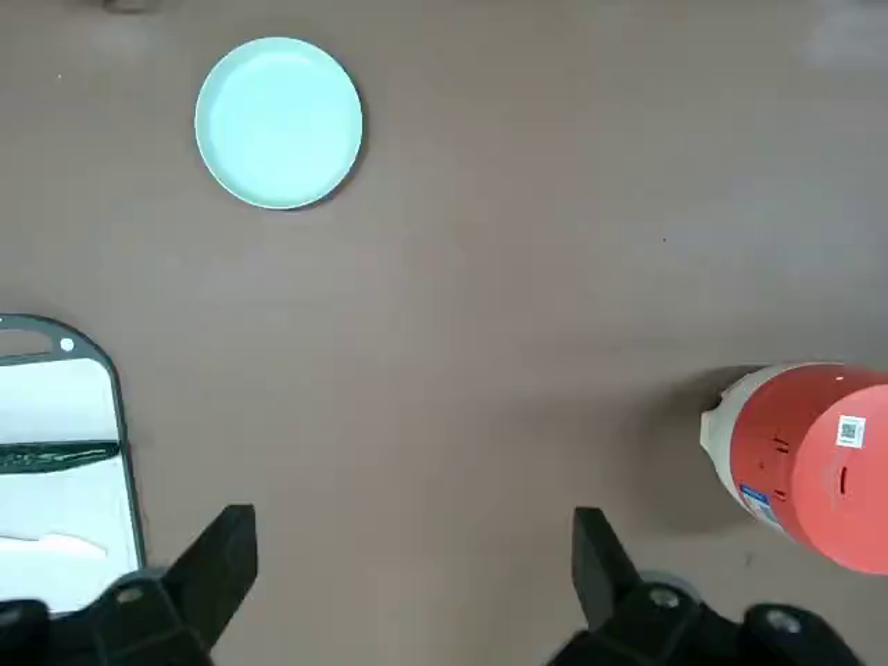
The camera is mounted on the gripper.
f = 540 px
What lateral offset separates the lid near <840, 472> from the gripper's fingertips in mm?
right: 332
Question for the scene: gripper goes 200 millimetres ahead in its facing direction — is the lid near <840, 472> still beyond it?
yep
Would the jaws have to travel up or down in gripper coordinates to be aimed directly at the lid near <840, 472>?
down
